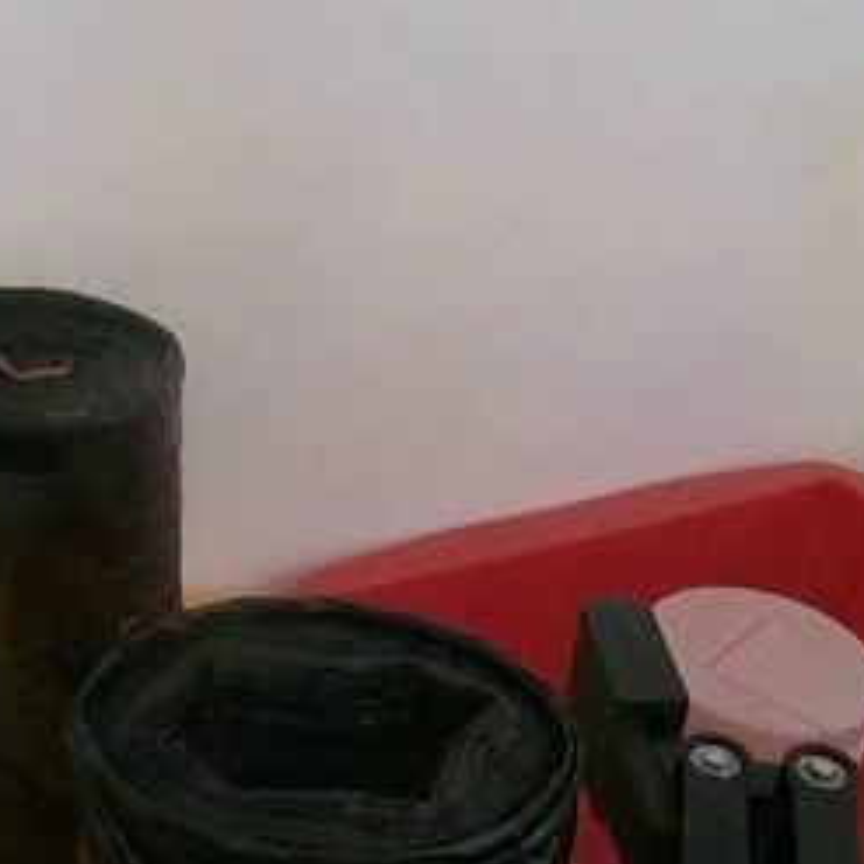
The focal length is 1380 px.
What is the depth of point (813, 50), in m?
0.33
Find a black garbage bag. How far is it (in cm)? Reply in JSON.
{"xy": [299, 764], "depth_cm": 15.4}
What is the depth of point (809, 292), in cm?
37.4
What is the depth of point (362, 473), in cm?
34.1
